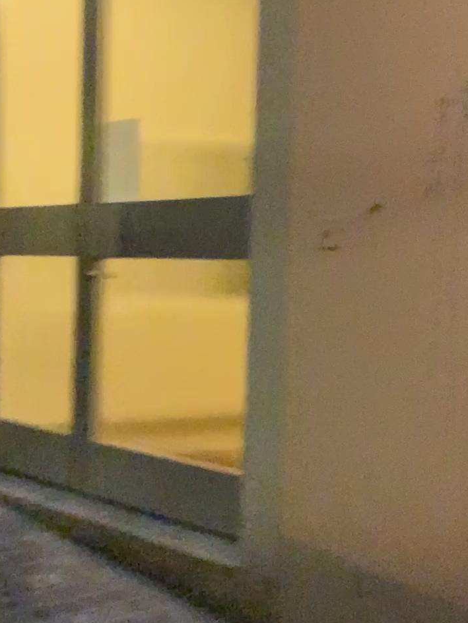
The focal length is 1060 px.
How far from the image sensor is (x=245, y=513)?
2.90 metres

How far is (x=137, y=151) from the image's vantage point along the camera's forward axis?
3.83m

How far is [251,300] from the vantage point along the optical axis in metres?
2.92

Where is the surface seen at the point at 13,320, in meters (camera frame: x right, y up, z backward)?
(-0.98, -0.04, -4.71)

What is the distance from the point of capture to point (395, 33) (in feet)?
8.67

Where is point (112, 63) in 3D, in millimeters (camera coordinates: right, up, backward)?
(-449, 920, -3924)

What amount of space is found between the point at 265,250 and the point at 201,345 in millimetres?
721

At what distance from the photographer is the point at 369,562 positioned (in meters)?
2.70

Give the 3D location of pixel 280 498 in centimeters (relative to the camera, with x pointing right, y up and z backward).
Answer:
(13, -51, -288)

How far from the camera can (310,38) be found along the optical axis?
9.34 ft

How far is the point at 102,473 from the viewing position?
12.8 ft

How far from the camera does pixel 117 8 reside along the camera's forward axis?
3913 millimetres

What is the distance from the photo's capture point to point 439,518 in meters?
2.55
